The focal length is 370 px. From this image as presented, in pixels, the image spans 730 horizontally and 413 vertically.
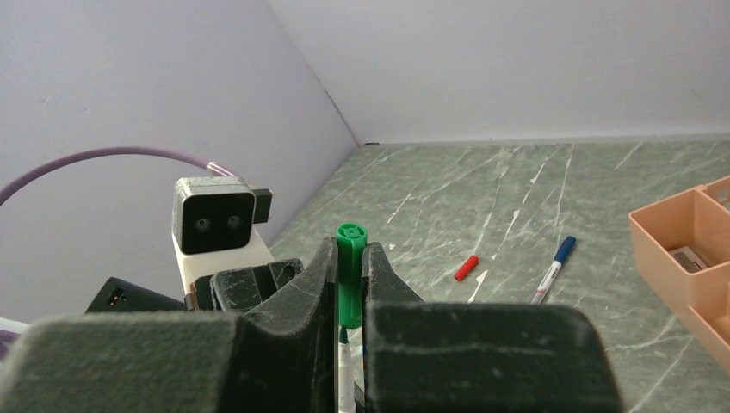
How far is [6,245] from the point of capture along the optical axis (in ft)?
1.83

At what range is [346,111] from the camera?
3.115ft

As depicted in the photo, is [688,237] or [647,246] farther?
[688,237]

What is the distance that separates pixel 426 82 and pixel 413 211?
10.19 inches

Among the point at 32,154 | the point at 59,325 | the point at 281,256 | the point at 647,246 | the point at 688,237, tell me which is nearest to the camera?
the point at 59,325

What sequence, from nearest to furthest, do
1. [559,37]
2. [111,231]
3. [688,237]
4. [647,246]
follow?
[647,246] < [688,237] < [559,37] < [111,231]

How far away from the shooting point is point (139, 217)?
678 mm

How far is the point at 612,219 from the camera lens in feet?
1.54

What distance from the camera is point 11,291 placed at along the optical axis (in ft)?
1.86

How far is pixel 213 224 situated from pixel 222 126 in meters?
0.61

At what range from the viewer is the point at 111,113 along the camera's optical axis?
2.078 feet

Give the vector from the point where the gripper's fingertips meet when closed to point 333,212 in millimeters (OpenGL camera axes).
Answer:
(-77, 3, -665)

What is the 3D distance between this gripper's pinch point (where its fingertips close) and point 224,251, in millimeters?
118

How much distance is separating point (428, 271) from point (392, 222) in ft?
0.49

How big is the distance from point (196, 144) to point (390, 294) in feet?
2.46

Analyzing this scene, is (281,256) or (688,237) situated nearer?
(688,237)

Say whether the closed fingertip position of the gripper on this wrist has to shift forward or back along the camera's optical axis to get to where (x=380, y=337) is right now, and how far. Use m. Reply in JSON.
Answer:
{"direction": "back", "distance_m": 0.116}

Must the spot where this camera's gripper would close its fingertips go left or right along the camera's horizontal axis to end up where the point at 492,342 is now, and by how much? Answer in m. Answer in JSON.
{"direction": "right", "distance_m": 0.016}

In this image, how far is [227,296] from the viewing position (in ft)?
0.64

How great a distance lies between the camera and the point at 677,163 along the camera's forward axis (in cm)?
48.4

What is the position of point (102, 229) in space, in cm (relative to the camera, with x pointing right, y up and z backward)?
(-46.6, -4.2, -64.1)

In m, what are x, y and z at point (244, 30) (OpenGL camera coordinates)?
(-0.268, 0.366, -0.780)

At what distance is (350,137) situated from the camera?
3.304 ft

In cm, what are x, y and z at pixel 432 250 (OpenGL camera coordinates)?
(9.5, -7.2, -58.5)

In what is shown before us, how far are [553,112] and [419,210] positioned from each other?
0.909ft

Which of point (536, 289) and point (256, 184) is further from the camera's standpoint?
point (256, 184)

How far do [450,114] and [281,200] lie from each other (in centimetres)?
42.8
